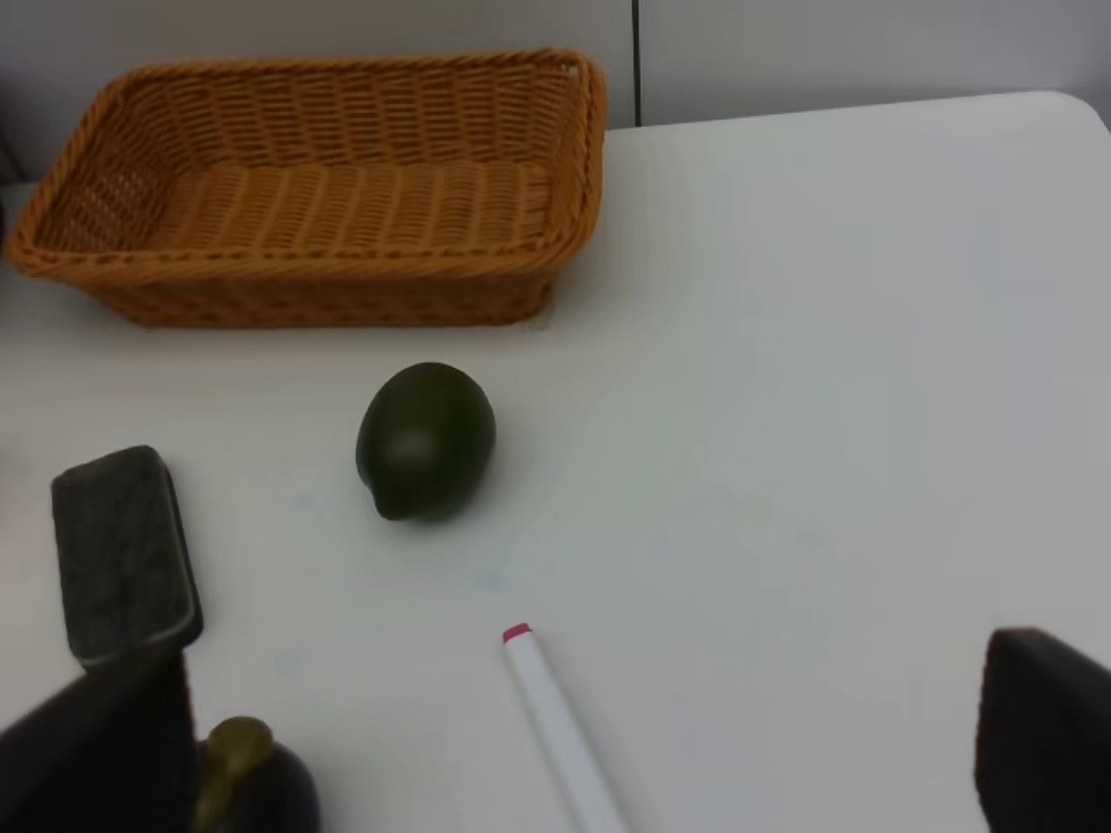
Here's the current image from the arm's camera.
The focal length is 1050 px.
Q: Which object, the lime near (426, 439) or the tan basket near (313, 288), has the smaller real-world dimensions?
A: the lime
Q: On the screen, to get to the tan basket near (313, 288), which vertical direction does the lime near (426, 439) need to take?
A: up
